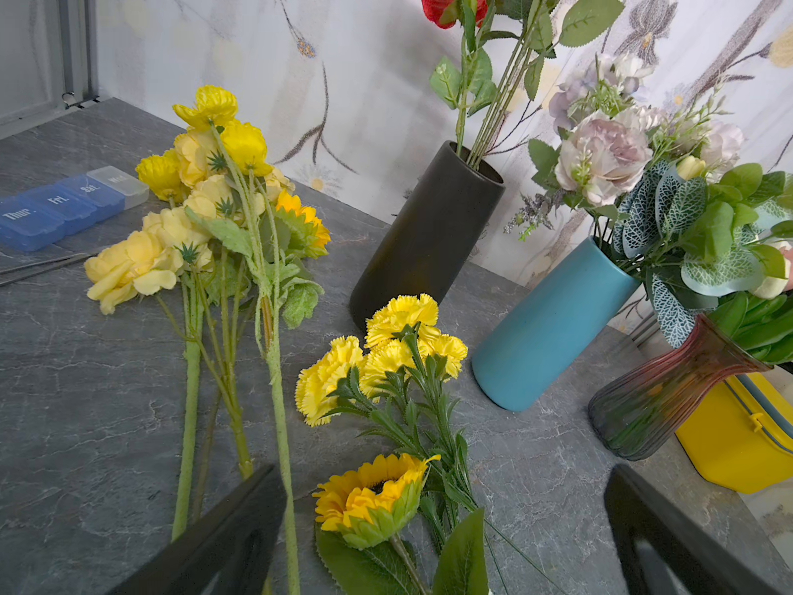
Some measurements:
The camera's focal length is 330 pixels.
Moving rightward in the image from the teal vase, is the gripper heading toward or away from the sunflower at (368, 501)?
away from
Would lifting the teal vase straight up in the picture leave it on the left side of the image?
no
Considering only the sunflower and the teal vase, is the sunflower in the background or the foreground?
the foreground
